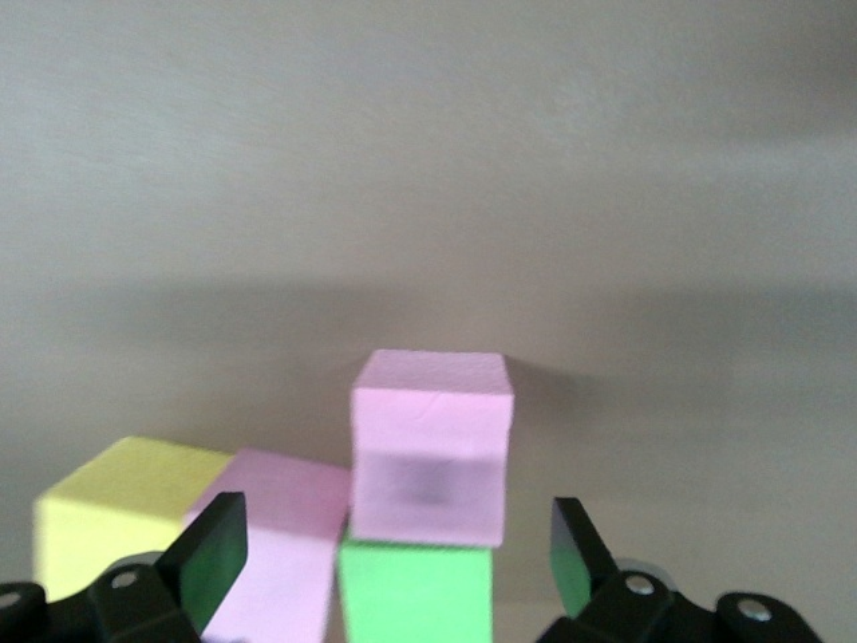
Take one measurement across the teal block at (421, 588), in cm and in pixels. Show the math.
Physical span ≈ 6.0 cm
Edges: (340, 588), (490, 588)
Span in pixels = 490 - 340 = 150 px
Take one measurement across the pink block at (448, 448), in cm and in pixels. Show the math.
Physical span ≈ 5.6 cm
Edges: (354, 445), (507, 450)
Span in pixels = sqrt((507 - 354)^2 + (450 - 445)^2) = 153 px
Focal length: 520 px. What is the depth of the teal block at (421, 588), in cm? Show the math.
Depth = focal length * physical span / span in pixels = 520 * 6.0 / 150 = 20.8 cm
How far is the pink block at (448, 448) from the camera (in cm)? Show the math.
Depth = focal length * physical span / span in pixels = 520 * 5.6 / 153 = 19.0 cm
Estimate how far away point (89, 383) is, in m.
0.26
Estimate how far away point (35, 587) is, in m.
0.10
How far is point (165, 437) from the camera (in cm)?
26.0
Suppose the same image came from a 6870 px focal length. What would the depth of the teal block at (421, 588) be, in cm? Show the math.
Depth = focal length * physical span / span in pixels = 6870 * 6.0 / 150 = 274.8 cm
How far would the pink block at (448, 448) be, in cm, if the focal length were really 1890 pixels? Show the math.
Depth = focal length * physical span / span in pixels = 1890 * 5.6 / 153 = 69.2 cm
